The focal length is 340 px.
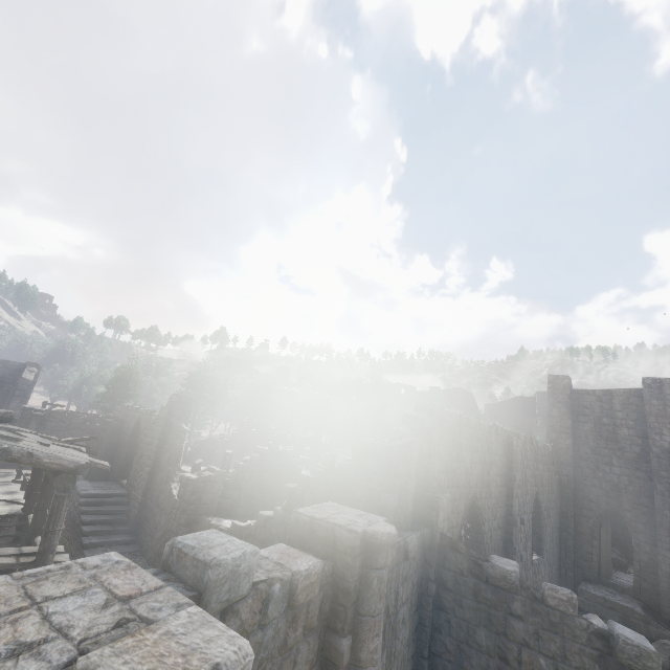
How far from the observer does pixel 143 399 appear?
169 ft

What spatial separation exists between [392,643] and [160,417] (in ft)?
55.2

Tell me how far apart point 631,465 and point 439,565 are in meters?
18.6

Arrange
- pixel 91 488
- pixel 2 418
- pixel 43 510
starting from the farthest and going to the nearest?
pixel 91 488
pixel 2 418
pixel 43 510

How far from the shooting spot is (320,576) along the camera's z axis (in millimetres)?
4625

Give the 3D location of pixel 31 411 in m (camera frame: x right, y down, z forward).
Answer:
(-19.22, 4.88, 21.25)

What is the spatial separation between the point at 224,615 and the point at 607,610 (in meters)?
23.4

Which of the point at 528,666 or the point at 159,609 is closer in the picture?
the point at 159,609

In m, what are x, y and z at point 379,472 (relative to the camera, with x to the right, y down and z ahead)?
(1.11, 3.44, 8.36)

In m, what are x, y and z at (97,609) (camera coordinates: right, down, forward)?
(-1.74, 2.01, 2.46)

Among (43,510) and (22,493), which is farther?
(22,493)

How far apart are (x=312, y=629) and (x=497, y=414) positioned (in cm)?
5773

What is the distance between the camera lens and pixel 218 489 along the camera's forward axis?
1502 cm

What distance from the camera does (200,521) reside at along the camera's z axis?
542 inches

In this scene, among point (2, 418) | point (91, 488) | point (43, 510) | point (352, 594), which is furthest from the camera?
point (91, 488)

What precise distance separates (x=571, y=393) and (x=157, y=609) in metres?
27.1

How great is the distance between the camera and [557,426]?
22.6m

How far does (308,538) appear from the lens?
5.54 metres

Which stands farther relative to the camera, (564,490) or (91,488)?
(564,490)

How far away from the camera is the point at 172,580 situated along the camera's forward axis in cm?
319

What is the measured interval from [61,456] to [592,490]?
88.6ft

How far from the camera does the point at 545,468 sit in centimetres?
1945

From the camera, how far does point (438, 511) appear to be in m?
9.15
